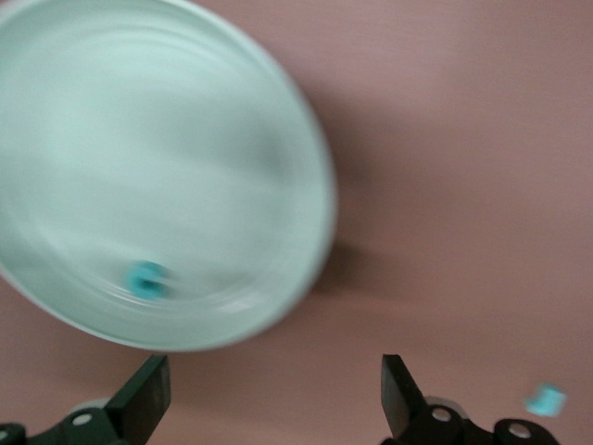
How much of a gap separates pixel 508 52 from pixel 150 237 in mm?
223

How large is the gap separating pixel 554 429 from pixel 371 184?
0.267 metres

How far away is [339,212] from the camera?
219mm

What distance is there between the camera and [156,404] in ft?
0.443

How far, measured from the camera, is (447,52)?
0.597 feet

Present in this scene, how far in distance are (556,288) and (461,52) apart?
168mm

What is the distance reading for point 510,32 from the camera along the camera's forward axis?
0.178 m

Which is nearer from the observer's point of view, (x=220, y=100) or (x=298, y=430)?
(x=220, y=100)

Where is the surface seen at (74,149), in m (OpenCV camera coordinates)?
(-0.125, -0.043, 0.198)

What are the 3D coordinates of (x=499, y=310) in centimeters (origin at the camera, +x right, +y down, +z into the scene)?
(13.8, 5.8, 24.6)

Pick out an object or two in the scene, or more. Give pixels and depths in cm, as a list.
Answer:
- mint-green plate (306, 167): 19.1 cm

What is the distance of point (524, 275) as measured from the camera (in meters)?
0.235

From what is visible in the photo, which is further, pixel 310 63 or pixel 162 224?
pixel 162 224

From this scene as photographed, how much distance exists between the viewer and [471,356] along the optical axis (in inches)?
10.36

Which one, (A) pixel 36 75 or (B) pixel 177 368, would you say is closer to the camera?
(A) pixel 36 75

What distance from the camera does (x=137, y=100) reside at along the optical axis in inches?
7.38

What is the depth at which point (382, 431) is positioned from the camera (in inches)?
11.67
